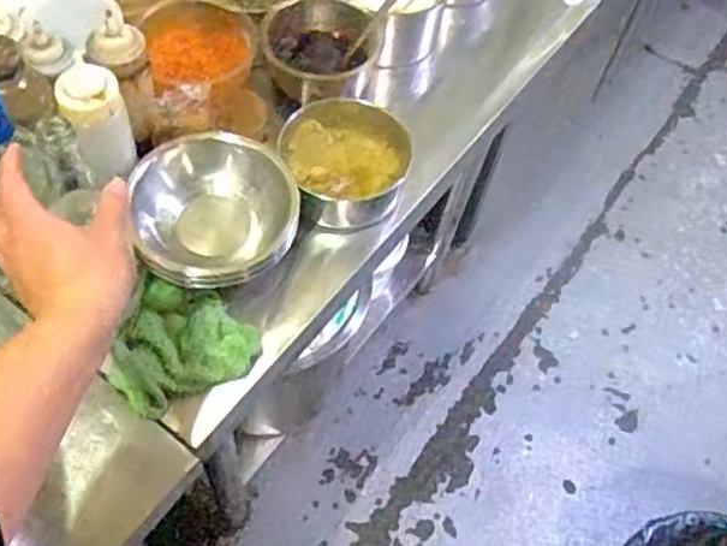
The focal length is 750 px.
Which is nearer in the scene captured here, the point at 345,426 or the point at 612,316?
the point at 345,426

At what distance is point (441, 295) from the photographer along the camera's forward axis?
5.429 feet

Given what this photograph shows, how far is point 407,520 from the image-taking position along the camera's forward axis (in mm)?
1400

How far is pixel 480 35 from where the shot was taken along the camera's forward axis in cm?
104.8

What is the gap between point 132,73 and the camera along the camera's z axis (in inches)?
27.28

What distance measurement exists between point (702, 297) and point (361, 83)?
122.8cm

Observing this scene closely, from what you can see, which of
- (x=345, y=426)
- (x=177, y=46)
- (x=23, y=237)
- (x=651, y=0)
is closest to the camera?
(x=23, y=237)

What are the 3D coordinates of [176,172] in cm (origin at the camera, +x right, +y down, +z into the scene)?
(-18.2, -9.7, 71.5)

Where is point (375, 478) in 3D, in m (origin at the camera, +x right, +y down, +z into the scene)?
(0.022, 0.391, 1.425)

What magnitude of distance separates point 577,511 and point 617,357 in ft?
1.189

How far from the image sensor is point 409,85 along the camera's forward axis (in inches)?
38.34

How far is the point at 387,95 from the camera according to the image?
38.67 inches

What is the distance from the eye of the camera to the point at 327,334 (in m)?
1.054

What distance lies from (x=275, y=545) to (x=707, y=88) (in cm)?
165.7

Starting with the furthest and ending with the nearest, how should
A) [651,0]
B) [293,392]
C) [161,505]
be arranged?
[651,0] > [293,392] > [161,505]

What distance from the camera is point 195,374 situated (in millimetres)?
661

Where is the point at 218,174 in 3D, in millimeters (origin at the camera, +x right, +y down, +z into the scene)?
(-144, -97, 729)

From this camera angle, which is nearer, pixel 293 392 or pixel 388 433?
pixel 293 392

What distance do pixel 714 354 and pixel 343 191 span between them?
120.7 cm

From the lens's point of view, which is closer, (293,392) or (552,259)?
(293,392)

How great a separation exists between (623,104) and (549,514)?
3.623 feet

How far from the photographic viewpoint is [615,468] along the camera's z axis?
150.3 centimetres

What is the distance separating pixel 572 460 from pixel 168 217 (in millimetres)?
1076
